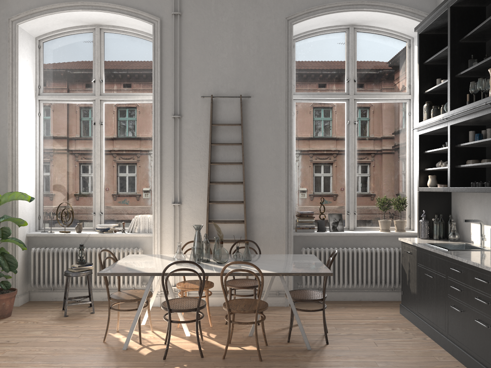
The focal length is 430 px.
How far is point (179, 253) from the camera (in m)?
4.366
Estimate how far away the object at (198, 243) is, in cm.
467.2
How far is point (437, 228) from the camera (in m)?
5.080
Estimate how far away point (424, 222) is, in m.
5.133
